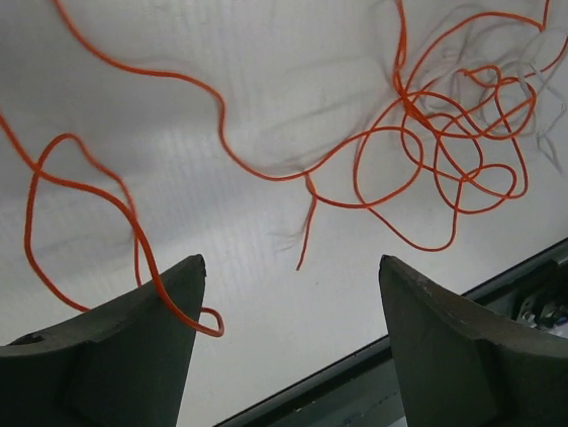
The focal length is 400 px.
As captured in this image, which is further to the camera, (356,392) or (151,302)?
(356,392)

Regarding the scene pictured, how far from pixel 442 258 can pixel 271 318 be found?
0.504 ft

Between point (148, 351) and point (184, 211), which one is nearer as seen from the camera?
point (148, 351)

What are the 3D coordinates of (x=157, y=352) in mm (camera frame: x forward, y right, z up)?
(102, -32, -36)

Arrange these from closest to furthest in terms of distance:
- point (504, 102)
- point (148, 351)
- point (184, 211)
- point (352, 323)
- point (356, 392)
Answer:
point (148, 351)
point (184, 211)
point (504, 102)
point (352, 323)
point (356, 392)

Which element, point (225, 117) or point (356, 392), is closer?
point (225, 117)

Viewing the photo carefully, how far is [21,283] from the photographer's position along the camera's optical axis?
177mm

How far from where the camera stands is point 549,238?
0.395 meters

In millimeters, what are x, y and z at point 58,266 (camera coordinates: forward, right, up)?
(180, -102, -24)

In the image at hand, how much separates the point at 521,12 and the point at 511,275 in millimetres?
273

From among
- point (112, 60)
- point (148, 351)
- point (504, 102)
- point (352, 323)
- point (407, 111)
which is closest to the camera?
point (148, 351)

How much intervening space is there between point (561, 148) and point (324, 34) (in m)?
0.254

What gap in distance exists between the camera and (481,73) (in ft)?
0.771

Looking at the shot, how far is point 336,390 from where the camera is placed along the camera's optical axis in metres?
0.349

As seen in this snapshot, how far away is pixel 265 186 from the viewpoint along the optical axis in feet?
0.681

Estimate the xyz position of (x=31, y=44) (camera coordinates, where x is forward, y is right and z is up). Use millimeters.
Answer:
(136, -85, 57)

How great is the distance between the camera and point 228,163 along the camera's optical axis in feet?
0.630

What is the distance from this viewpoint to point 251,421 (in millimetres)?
328

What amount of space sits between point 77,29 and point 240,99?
0.217 feet

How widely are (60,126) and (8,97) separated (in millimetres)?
18

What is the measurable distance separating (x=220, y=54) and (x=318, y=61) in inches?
1.86

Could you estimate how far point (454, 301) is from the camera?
98mm

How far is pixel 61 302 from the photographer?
0.190 metres
